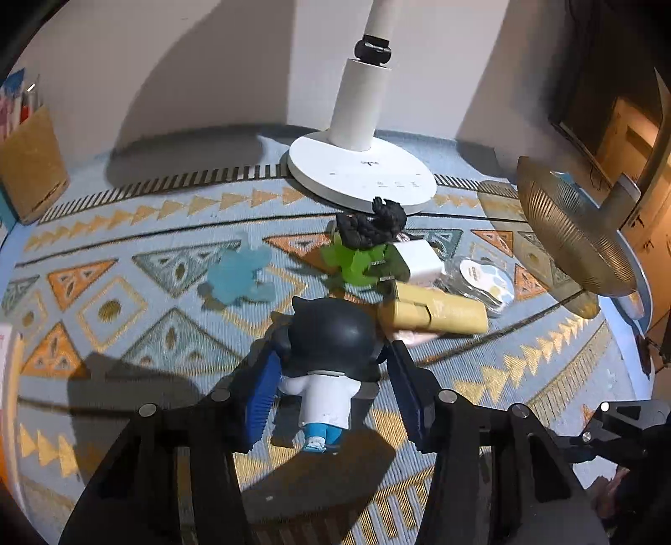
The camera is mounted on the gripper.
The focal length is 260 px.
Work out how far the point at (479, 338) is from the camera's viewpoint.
The camera is 6.1 inches from the point at (479, 338).
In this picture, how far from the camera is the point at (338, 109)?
8.8 inches.
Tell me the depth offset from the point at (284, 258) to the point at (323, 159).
It's 2.4 inches deeper.
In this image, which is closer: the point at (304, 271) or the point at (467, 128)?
It looks like the point at (304, 271) is nearer.
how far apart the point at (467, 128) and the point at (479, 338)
About 14.3 inches.
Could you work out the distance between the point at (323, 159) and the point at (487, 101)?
Roughly 12.6 inches.
